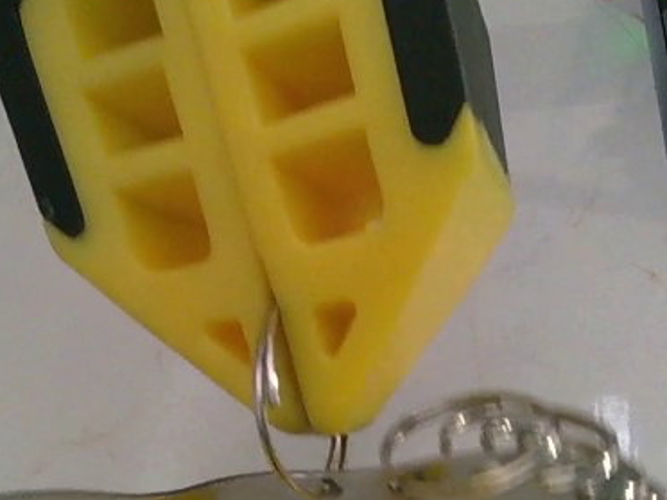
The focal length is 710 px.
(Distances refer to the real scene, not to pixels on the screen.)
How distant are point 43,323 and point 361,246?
0.847 ft

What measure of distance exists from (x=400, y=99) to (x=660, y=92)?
0.356 m

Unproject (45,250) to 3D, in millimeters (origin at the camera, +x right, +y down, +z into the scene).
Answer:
(-131, 0, 318)

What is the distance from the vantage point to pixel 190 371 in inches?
11.11

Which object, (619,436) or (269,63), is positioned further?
(619,436)

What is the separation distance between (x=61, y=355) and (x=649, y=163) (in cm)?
28.5

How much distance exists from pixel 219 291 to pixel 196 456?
0.661 feet

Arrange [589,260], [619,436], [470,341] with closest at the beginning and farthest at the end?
[619,436] → [470,341] → [589,260]

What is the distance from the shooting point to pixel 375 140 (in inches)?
2.73

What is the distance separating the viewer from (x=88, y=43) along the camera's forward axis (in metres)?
0.079

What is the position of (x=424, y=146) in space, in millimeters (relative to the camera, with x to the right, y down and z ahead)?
(9, -10, 68)

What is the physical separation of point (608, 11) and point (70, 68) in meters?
0.403

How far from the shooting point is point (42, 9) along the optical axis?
7.8 cm

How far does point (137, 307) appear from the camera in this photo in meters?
0.081

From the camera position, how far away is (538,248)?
1.043ft

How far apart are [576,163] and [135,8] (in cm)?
30.1

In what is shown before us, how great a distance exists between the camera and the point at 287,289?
0.075 meters

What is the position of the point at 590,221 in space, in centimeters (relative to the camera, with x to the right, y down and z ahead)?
(11.7, -1.3, 32.7)

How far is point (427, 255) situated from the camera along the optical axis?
0.071 meters

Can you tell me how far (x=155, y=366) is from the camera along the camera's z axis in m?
0.283

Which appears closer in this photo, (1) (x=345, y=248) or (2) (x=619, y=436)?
(1) (x=345, y=248)

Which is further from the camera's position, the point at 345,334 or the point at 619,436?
the point at 619,436

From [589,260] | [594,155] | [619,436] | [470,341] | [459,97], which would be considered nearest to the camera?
[459,97]
